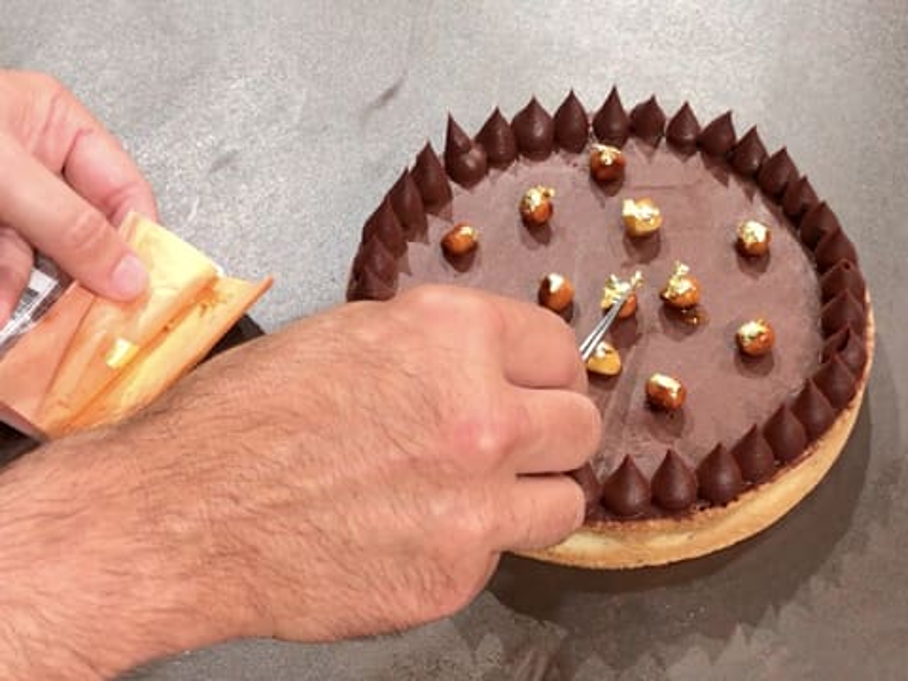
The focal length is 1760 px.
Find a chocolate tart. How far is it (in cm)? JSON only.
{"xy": [587, 244], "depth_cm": 72.3}
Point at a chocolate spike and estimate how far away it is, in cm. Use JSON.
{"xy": [409, 207], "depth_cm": 72.6}
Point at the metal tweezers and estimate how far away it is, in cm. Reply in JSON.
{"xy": [604, 326], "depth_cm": 68.8}
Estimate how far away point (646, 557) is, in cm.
68.8
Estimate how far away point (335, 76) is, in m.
0.846
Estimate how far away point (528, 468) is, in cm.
54.7
